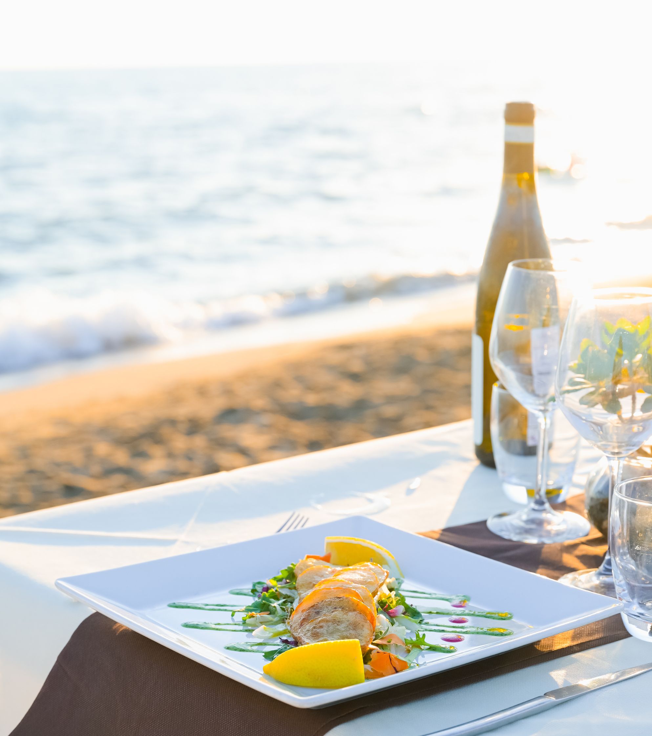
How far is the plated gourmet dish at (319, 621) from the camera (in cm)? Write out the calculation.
Edges: (168, 604), (512, 634)
Physical size ~ 23.8 cm
Apparent size = sqrt((512 - 168)**2 + (634 - 604)**2) = 345 px
Focal length ~ 2080 px
Distance = focal length * physical size / apparent size = 2080 * 23.8 / 345 = 143.5 cm
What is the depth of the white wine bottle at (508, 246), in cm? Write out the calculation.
Edges: (533, 106), (480, 462)
Physical size ~ 31.7 cm
Apparent size = sqrt((533 - 480)**2 + (462 - 106)**2) = 360 px
Distance = focal length * physical size / apparent size = 2080 * 31.7 / 360 = 183.2 cm
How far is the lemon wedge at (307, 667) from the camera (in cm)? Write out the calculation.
Edges: (263, 671), (363, 660)
Physical size ~ 6.6 cm
Apparent size = sqrt((363 - 263)**2 + (671 - 660)**2) = 101 px
Distance = focal length * physical size / apparent size = 2080 * 6.6 / 101 = 135.9 cm
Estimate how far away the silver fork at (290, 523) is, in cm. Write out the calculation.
Edges: (296, 511), (276, 533)
Physical size ~ 2.4 cm
Apparent size = sqrt((296 - 276)**2 + (533 - 511)**2) = 30 px
Distance = focal length * physical size / apparent size = 2080 * 2.4 / 30 = 166.4 cm
